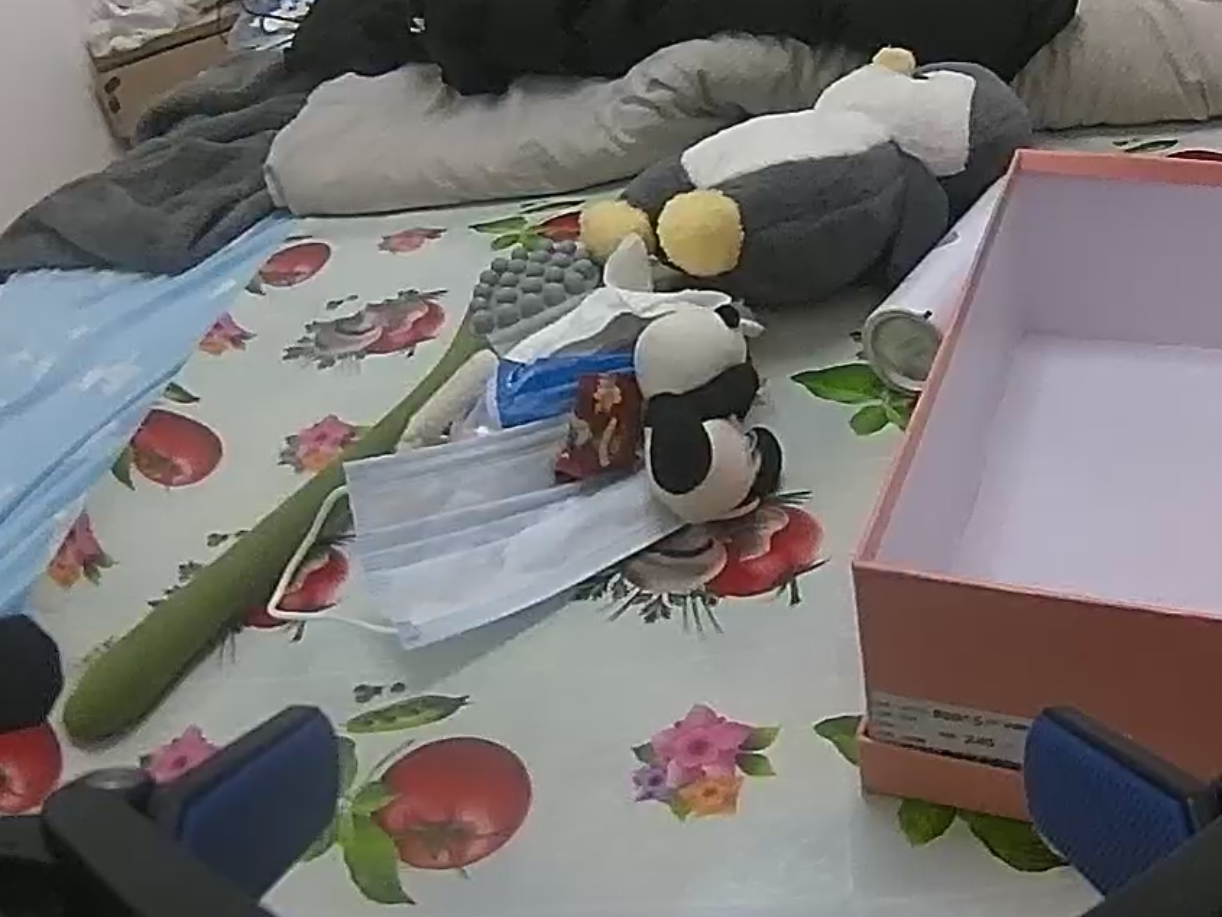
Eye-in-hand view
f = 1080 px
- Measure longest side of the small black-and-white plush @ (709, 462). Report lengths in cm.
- 10.7 centimeters.
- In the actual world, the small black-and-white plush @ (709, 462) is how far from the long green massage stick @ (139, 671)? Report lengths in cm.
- 30.5 centimeters.
